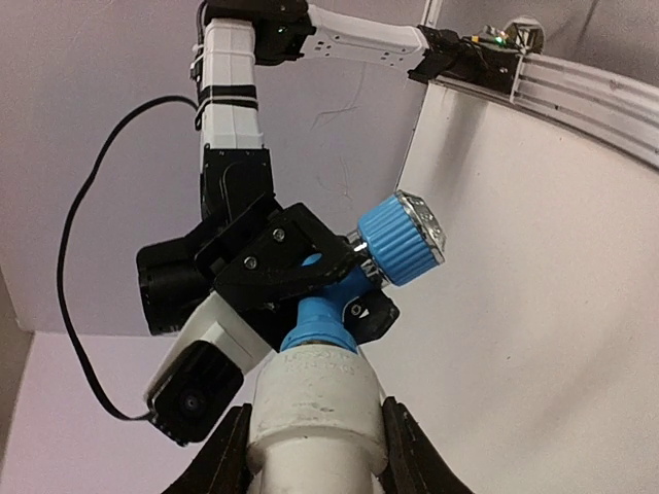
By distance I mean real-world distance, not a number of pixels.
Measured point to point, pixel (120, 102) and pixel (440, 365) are 31.3 inches apart.
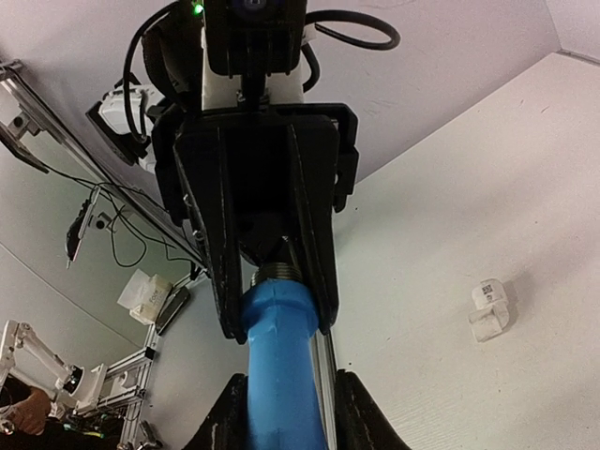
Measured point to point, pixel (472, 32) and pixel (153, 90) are 24.2 inches apart.
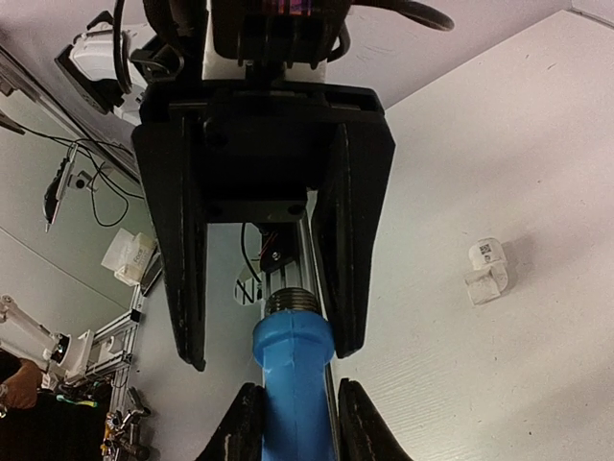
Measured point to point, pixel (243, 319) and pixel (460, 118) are 18.9 inches apart.
